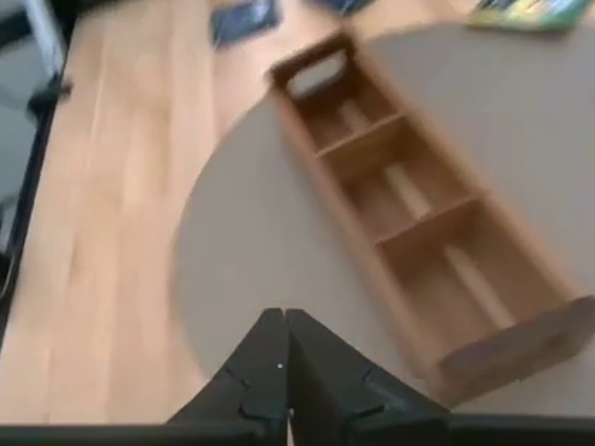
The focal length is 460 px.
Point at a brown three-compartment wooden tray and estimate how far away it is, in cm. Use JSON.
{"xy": [494, 317], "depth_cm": 25.0}
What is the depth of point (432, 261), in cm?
27.4
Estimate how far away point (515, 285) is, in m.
0.24
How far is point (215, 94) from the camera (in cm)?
44.5
